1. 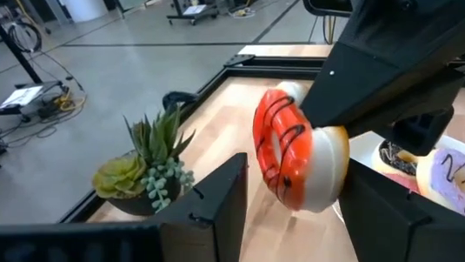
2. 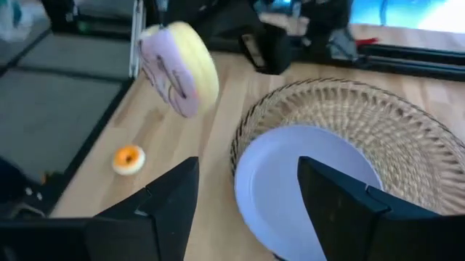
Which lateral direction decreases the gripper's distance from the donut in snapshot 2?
left
